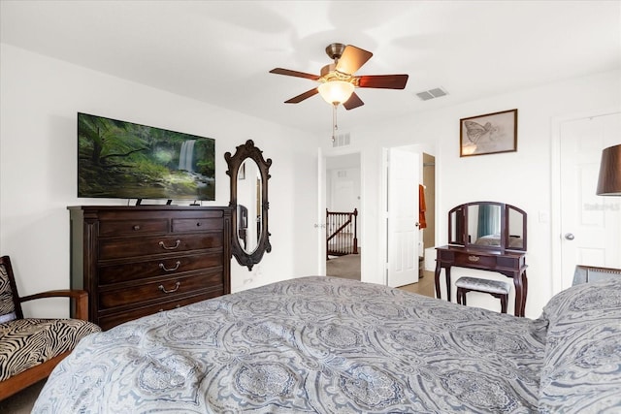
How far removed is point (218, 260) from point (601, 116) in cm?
385

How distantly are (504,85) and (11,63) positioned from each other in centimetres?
430

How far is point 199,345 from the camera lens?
111 centimetres

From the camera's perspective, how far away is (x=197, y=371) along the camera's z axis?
91 centimetres

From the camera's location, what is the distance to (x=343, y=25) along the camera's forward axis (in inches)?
79.0

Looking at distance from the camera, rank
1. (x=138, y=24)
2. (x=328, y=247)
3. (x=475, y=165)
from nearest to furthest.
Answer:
(x=138, y=24) < (x=475, y=165) < (x=328, y=247)

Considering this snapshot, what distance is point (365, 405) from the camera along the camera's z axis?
30.6 inches

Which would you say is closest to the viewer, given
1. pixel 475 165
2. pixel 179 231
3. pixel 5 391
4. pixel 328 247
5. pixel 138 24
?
pixel 5 391

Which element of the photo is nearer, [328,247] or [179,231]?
[179,231]

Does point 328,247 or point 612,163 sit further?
point 328,247

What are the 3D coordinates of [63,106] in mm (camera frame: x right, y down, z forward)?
(-2097, -857, 2539)

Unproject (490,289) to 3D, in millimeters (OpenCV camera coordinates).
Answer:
(1783, 817, 2961)

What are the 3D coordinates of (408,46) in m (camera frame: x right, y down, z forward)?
(0.75, -1.22, 2.27)

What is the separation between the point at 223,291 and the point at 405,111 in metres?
3.06

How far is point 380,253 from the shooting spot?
4.28 meters

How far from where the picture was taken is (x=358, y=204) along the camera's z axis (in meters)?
9.22

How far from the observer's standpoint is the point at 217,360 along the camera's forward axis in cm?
100

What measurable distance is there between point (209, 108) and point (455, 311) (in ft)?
10.9

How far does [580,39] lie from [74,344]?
4090 millimetres

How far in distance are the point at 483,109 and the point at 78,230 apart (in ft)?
13.5

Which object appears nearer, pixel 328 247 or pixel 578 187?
pixel 578 187

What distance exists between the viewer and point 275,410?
75 centimetres

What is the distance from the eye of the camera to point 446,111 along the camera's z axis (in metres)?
3.63
